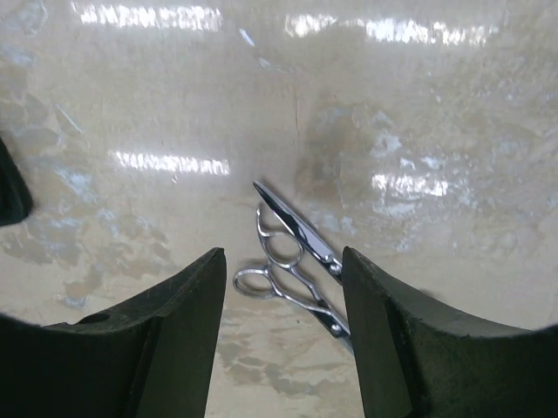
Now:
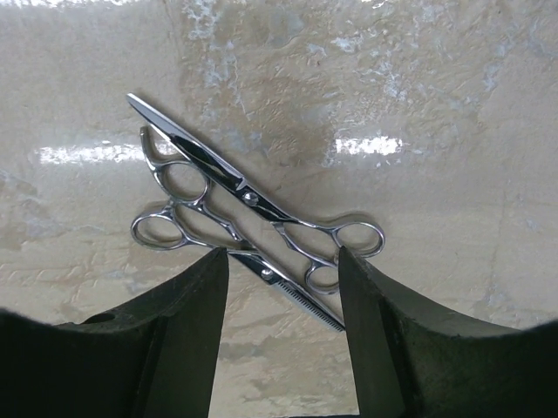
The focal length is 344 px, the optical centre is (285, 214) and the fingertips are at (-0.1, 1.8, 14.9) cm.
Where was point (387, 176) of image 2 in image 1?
[451, 265]
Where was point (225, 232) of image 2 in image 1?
[308, 291]
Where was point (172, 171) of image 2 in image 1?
[274, 239]
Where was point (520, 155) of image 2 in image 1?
out of view
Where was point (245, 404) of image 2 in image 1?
out of view
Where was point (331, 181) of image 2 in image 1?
[403, 263]
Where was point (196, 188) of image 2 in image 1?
[290, 253]
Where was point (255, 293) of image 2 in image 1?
[320, 342]
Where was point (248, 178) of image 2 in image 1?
[334, 251]
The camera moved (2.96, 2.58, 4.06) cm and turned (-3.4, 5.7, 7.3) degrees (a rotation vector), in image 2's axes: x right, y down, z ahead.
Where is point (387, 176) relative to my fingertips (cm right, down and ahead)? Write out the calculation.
Match in image 1: (451, 265)
Lens distortion: small
Without the rotation = (451, 265) rotated by (3.4, -5.7, -7.3) degrees = (414, 224)
Disparity in y = 224 − 176 = 48 px
Pixels from centre = 224 − 214 = 10 px
Depth = (focal length × move down − pixels from centre × move ahead) ÷ disparity = (344 × 2.58 − 10 × 4.06) ÷ 48 = (887.52 − 40.6) ÷ 48 = 846.92 ÷ 48 = 17.6 cm
Right of the camera = (x − centre x) × depth ÷ focal length = (387 − 285) × 17.6 ÷ 344 = 5.2 cm
Down from the camera = (y − centre y) × depth ÷ focal length = (176 − 214) × 17.6 ÷ 344 = -1.9 cm
Offset = (right, down, depth) − fingertips = (5.2, -1.9, 17.6) − (-0.1, 1.8, 14.9) = (5.3, -3.7, 2.7) cm
Between the fingers? no
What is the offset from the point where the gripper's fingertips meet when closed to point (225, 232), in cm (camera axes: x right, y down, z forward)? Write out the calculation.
Match in image 1: (308, 291)
Lens distortion: small
Without the rotation = (308, 291) rotated by (3.4, -5.7, -7.3) degrees = (282, 268)
Disparity in x = 282 − 225 = 57 px
Pixels from centre = 282 − 285 = -3 px
Depth = (focal length × move right − pixels from centre × move ahead) ÷ disparity = (344 × 2.96 − (-3) × 4.06) ÷ 57 = (1018.24 − (-12.18)) ÷ 57 = 1030.42 ÷ 57 = 18.1 cm
Right of the camera = (x − centre x) × depth ÷ focal length = (225 − 285) × 18.1 ÷ 344 = -3.2 cm
Down from the camera = (y − centre y) × depth ÷ focal length = (232 − 214) × 18.1 ÷ 344 = 0.9 cm
Offset = (right, down, depth) − fingertips = (-3.2, 0.9, 18.1) − (-0.1, 1.8, 14.9) = (-3.1, -0.9, 3.2) cm
Between the fingers? no
